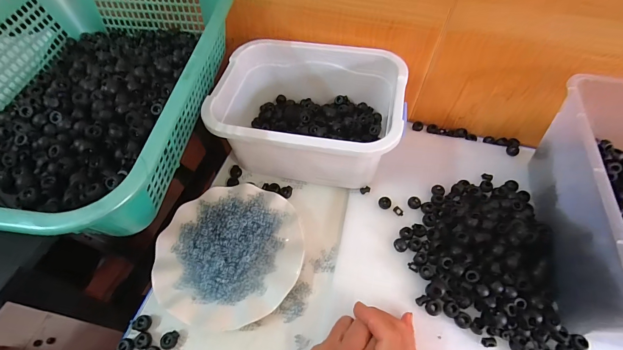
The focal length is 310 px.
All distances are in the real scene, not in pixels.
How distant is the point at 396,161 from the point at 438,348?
0.251 meters

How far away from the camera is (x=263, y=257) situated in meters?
0.396

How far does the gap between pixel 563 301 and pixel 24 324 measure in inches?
59.61

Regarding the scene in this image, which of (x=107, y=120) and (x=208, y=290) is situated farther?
(x=208, y=290)

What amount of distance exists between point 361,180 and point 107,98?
32.8cm

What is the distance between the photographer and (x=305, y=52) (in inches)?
18.33

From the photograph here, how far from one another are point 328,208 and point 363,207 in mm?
50

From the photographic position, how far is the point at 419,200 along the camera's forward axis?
1.421 ft

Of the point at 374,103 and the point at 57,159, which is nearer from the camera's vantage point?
the point at 57,159

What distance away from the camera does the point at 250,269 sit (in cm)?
38.5

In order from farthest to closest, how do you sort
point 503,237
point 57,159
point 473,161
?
point 473,161, point 503,237, point 57,159

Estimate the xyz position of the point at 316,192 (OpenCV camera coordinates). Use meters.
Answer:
(0.008, 0.026, 0.465)

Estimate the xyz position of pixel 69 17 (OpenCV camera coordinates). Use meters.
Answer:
(-0.364, -0.237, 0.464)

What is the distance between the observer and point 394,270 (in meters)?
0.390

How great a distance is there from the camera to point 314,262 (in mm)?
402

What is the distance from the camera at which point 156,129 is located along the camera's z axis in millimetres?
270

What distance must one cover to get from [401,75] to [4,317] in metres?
1.405

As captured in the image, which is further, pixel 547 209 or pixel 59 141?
pixel 547 209

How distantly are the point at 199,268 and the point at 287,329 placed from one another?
0.129 metres

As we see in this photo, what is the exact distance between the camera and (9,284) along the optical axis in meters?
0.298

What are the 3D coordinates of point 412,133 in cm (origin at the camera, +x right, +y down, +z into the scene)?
(17.1, -7.1, 52.4)

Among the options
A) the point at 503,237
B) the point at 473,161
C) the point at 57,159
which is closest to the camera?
the point at 57,159

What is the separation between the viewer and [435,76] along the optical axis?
0.461 metres
